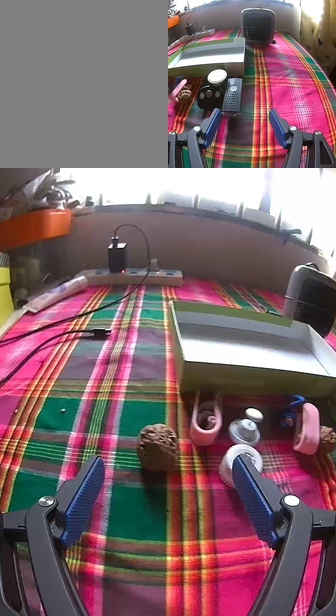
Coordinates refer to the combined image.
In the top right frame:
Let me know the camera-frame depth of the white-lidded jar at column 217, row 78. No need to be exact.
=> about 14 cm
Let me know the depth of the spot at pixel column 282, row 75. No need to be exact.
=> about 20 cm
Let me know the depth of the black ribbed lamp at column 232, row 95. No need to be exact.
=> about 13 cm
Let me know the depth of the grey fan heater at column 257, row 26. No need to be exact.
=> about 26 cm
